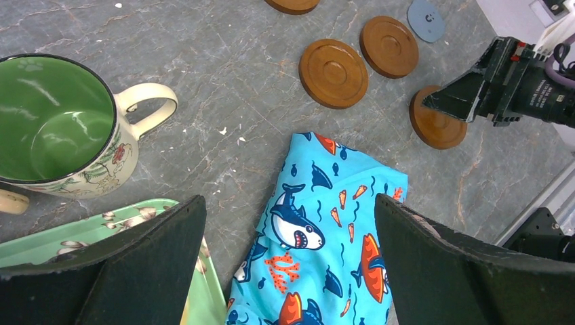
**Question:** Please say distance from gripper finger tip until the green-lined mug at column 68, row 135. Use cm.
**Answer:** The green-lined mug at column 68, row 135 lies roughly 28.6 cm from the fingertips.

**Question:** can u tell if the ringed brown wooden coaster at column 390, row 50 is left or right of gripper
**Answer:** For alignment with the ringed brown wooden coaster at column 390, row 50, the direction of travel is right.

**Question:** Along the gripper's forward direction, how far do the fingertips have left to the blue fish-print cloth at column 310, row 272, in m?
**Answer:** Only counting the approach direction, the blue fish-print cloth at column 310, row 272 is forward of the fingertip plane by 0.035 m.

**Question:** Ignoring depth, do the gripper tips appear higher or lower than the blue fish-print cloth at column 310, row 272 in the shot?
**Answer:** The gripper tips are higher in the shot.

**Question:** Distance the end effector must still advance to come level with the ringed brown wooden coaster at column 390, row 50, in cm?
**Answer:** The gripper's remaining advance to be level with the ringed brown wooden coaster at column 390, row 50 is 36.9 cm.

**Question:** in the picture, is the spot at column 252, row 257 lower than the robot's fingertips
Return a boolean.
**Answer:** True.

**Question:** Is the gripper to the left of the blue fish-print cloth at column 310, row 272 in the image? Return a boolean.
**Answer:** True

